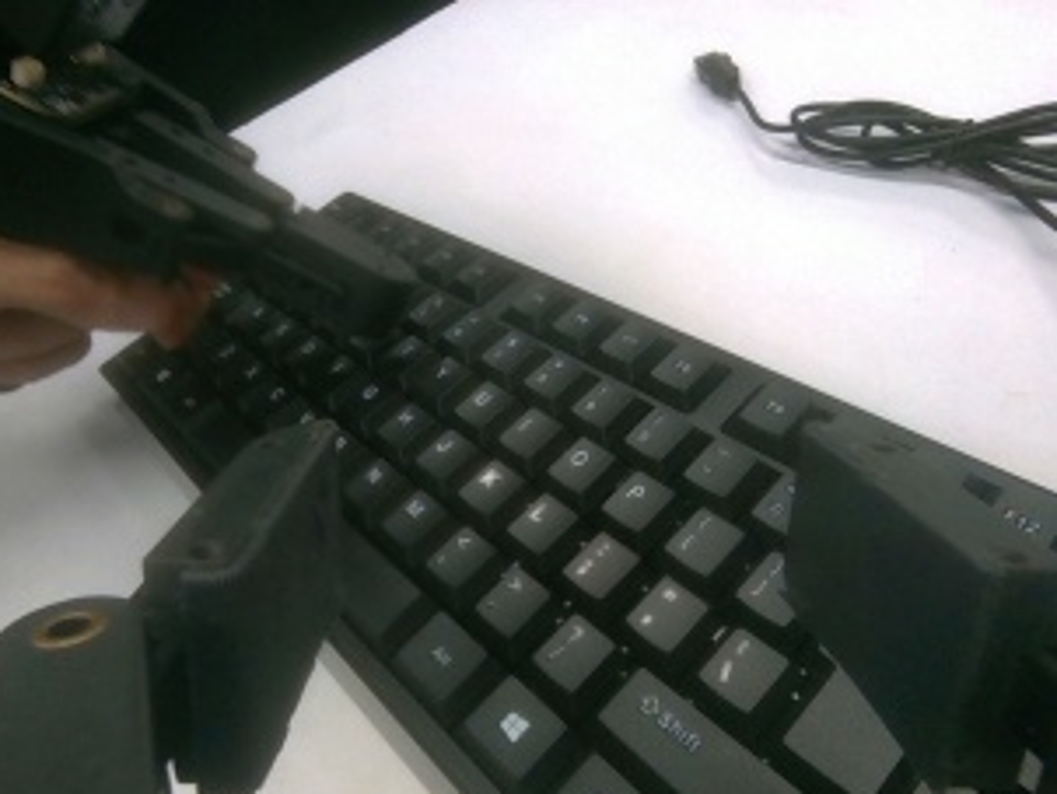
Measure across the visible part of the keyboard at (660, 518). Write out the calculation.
Physical size ≈ 12.7 cm
Edge pixels: (409, 733), (813, 388)
Size in the image = sqrt((813 - 409)^2 + (733 - 388)^2) = 531 px
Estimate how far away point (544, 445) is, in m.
0.201
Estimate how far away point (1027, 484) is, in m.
0.160
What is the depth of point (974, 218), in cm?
25.2
